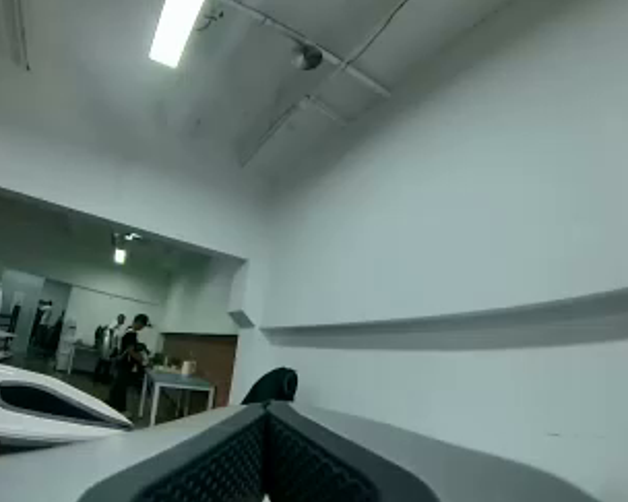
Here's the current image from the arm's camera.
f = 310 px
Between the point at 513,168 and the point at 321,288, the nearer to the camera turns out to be the point at 513,168.
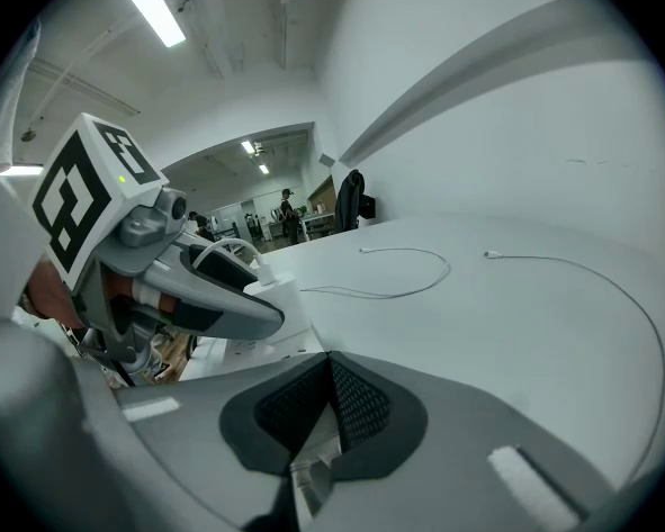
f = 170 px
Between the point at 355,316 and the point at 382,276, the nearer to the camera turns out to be the point at 355,316.
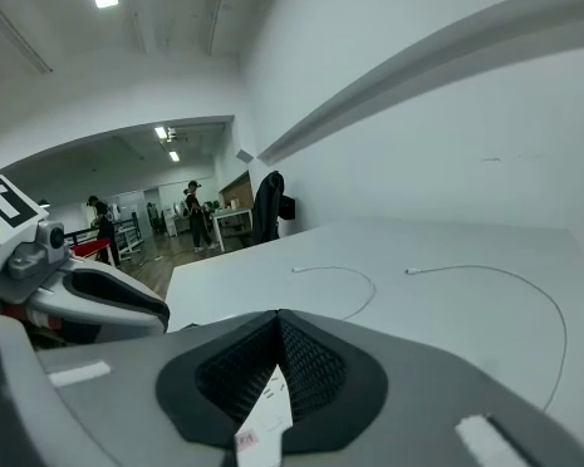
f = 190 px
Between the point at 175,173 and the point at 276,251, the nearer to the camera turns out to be the point at 276,251.
